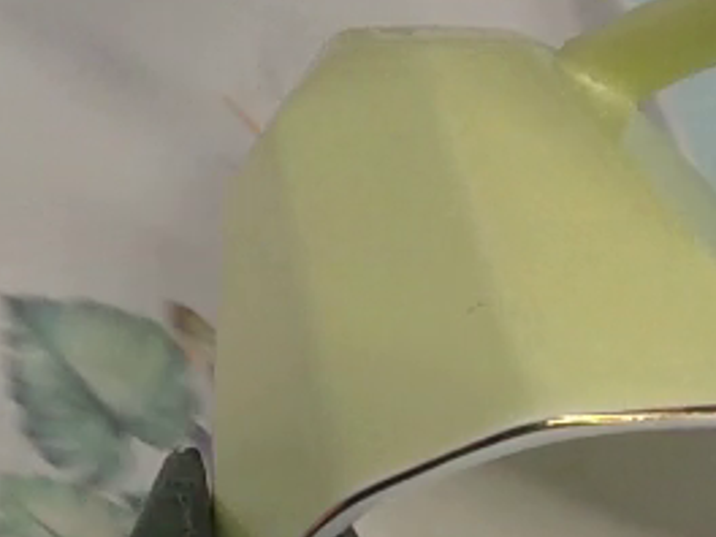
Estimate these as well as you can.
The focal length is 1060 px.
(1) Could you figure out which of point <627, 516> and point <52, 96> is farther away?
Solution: point <52, 96>
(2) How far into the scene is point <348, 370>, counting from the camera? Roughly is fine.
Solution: ~11 centimeters
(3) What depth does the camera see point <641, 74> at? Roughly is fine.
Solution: ~16 centimeters
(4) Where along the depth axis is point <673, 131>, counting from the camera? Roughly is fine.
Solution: ~28 centimeters
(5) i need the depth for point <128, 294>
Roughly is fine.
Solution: ~31 centimeters
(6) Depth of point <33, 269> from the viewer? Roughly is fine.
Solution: ~32 centimeters
